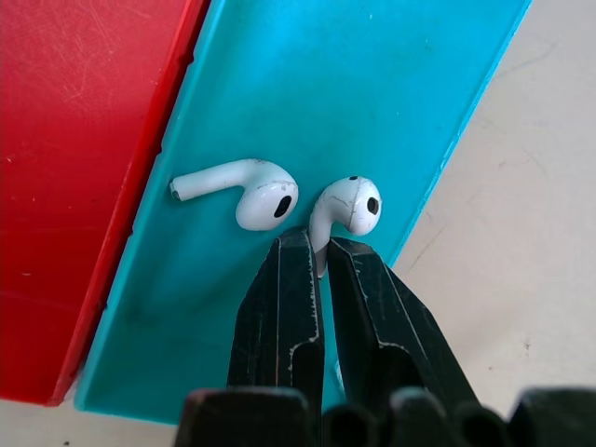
Query: What is the depth value of the teal tray seen at (307, 84) (inches)?
Result: 3.8 inches
Query: What is the depth value of the spot at (461, 291) (inches)?
Result: 5.1 inches
Query: What is the depth value of the spot at (132, 234) (inches)?
Result: 3.4 inches
Query: What is the depth value of the spot at (64, 239) (inches)?
Result: 3.5 inches
Query: What is the depth value of the spot at (473, 24) (inches)?
Result: 3.9 inches
Query: What is the depth value of the spot at (446, 360) (inches)?
Result: 2.4 inches
Query: How far off is the spot at (477, 105) from whoever took this picture (inches)?
Result: 4.4 inches
Query: How far is the spot at (350, 37) from where the picture was taken (inches)?
Result: 3.7 inches
